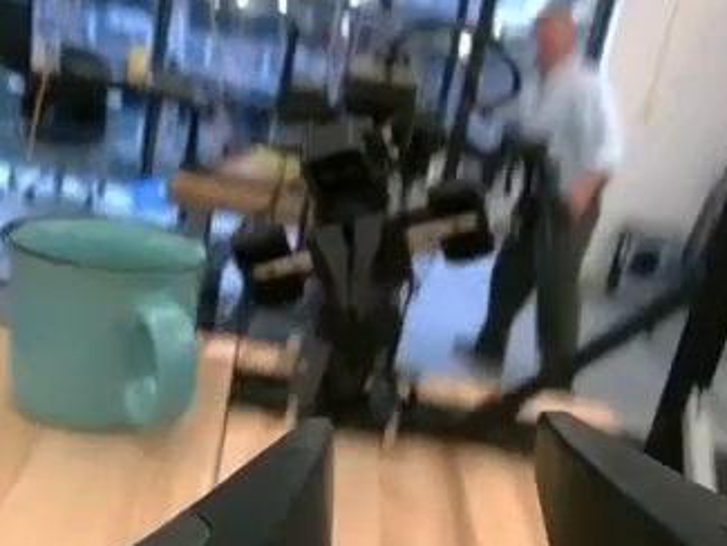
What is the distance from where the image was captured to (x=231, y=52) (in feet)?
13.582

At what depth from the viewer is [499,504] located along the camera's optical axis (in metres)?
0.693

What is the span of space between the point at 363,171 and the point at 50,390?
0.257 metres

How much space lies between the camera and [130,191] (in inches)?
153.46

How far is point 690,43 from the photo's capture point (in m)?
4.155

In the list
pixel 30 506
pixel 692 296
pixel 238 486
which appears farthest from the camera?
pixel 692 296

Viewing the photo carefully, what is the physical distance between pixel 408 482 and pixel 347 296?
27.2 centimetres

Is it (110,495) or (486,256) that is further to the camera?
(486,256)

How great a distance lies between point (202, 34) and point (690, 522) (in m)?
4.354

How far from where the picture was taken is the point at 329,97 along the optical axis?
547mm

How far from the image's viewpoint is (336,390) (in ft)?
2.537

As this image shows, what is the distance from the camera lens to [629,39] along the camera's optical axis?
13.669ft

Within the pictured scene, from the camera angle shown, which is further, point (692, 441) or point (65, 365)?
point (692, 441)

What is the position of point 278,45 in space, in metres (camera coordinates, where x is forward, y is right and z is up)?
(4.144, -0.475, 1.265)

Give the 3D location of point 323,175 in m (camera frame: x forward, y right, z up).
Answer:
(0.515, -0.028, 0.068)

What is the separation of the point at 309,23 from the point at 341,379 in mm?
3687

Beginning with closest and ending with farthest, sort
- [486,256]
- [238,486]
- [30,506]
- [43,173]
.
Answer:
[238,486] → [30,506] → [486,256] → [43,173]

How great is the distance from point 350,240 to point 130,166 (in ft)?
11.865

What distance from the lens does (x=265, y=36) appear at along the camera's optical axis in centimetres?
413.4

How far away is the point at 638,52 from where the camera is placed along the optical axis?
4.175m

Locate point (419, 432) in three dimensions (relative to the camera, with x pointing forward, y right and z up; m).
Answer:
(0.811, 0.063, -0.182)

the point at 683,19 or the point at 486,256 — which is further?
the point at 683,19

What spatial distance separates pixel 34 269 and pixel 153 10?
160.09 inches
